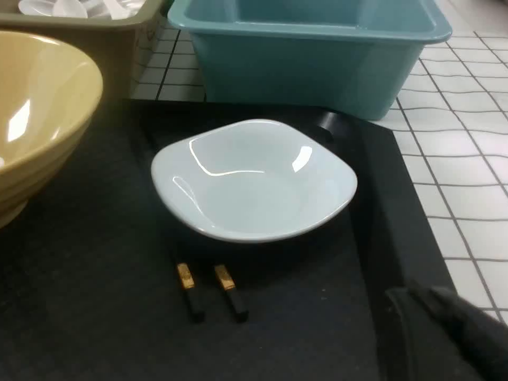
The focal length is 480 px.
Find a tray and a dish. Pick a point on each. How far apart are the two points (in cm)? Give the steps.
Tray: pixel (53, 296), depth ~ 29.0 cm
Dish: pixel (253, 180), depth ~ 37.0 cm
Gap in the image plane ~ 14.3 cm
Depth gap = 37.0 - 29.0 = 8.0 cm
Straight-line distance = sqrt(gap in the image plane**2 + depth gap**2) = sqrt(14.3**2 + 8.0**2) = 16.4 cm
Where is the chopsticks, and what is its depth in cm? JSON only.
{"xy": [191, 299], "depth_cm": 28.4}
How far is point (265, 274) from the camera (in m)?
0.307
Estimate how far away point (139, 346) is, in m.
0.264
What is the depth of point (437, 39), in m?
0.393
